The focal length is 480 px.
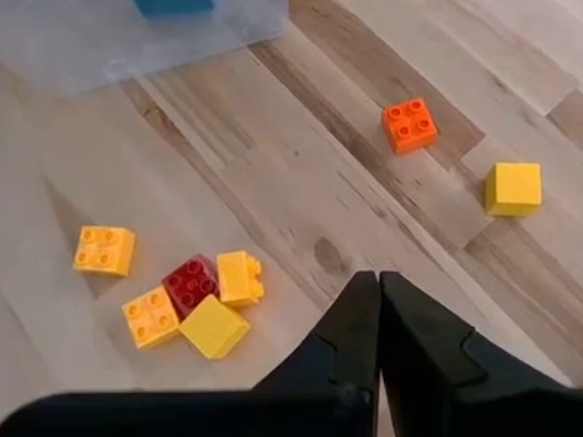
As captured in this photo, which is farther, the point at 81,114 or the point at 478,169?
the point at 81,114

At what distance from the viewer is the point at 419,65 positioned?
1.245 feet

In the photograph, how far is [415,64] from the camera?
0.381 meters

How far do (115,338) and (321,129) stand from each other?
0.215 metres

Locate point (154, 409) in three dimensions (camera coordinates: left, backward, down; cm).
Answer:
(1.0, -3.6, 1.4)

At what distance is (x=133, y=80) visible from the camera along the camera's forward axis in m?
0.413

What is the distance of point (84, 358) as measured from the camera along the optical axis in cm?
35.1

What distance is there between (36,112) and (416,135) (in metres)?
0.314

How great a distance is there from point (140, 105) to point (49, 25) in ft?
0.297

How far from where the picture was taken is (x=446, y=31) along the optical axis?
0.385 metres

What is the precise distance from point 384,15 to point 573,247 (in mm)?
240

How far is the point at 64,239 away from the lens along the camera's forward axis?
38.0cm

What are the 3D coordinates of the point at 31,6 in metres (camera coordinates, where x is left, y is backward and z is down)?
(0.162, -0.311, -0.133)

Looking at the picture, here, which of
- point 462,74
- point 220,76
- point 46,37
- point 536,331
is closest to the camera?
point 536,331

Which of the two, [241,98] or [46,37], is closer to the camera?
[46,37]

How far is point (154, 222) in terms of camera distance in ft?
1.225

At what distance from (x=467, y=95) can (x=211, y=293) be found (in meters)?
0.245

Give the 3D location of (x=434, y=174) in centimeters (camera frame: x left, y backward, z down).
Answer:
(-10.8, -35.2, -3.3)

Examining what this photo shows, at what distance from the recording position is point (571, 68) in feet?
1.182

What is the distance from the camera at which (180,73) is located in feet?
1.342

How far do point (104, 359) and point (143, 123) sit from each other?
18.3 cm

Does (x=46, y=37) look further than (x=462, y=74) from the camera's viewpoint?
No

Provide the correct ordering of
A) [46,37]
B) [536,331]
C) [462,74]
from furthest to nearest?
[462,74] → [46,37] → [536,331]
